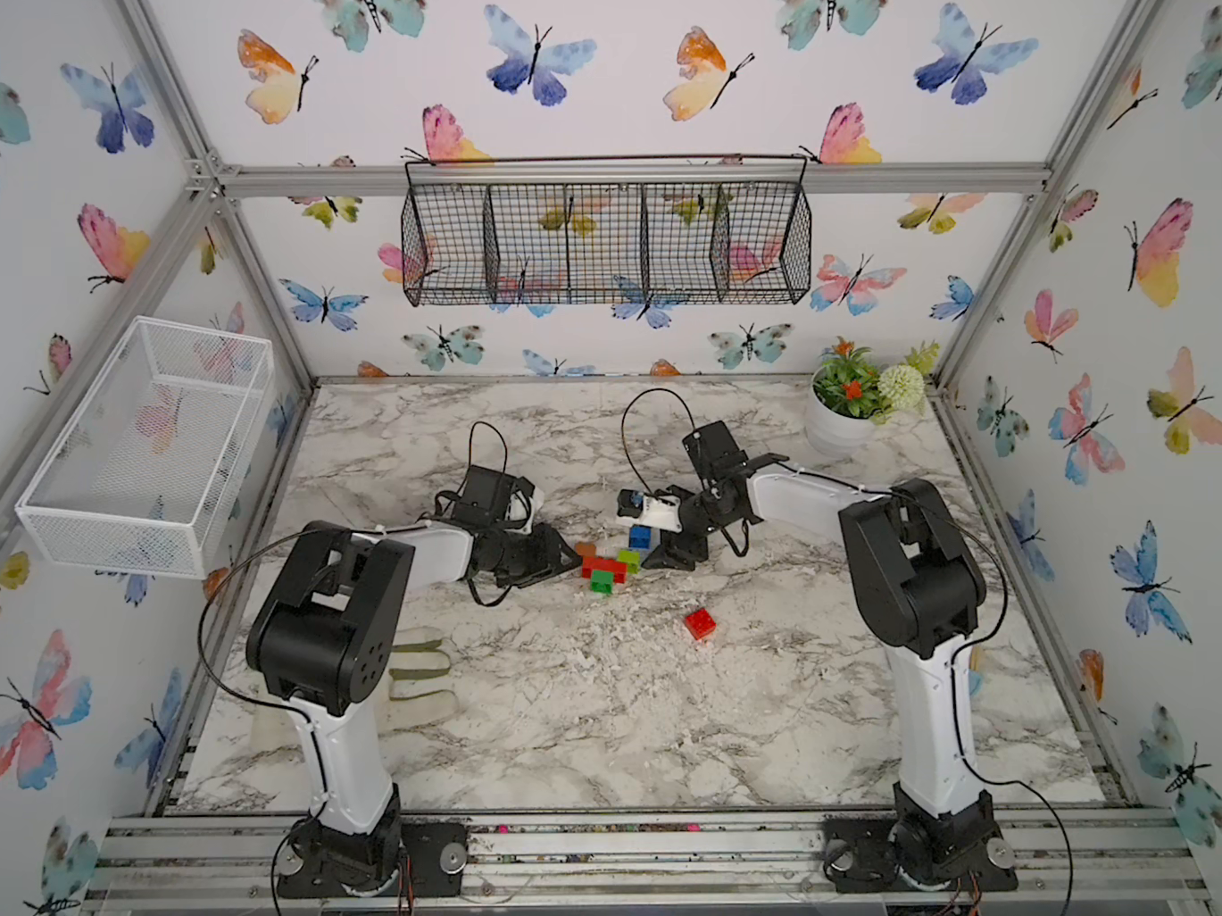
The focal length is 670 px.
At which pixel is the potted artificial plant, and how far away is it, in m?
(852, 392), 1.003 m
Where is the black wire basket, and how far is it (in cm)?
(504, 230), 100.2 cm
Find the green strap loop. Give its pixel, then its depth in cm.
(412, 672), 89.0 cm
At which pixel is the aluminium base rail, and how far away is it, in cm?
(144, 863), 76.1 cm
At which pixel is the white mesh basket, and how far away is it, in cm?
(159, 447), 88.0 cm
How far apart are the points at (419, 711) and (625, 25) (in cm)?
89.2
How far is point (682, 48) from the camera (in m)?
0.848
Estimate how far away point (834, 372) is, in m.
1.025
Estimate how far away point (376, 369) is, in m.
1.271
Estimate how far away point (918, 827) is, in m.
0.662
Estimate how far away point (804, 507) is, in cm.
68.5
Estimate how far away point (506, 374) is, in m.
1.277
